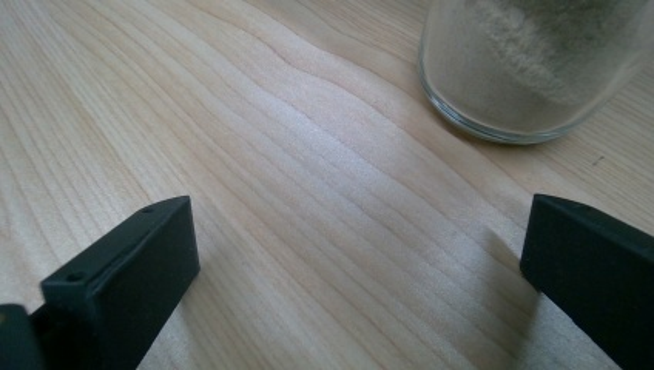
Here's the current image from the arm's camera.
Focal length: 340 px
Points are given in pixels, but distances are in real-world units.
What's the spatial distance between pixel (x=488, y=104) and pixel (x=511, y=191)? 3.4 cm.
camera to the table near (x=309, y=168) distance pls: 12.9 cm.
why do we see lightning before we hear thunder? light travels much faster than sound, so the flash reaches us first.
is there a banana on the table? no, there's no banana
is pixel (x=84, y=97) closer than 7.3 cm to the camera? No.
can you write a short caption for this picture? two dark gripper fingers hover over a wood-grain surface with a clear glass container at the upper right.
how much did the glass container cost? can't tell from the photo
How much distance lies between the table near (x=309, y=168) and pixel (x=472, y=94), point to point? 6.6 cm.
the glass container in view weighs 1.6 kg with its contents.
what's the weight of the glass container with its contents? it weighs 1.6 kg with its contents.
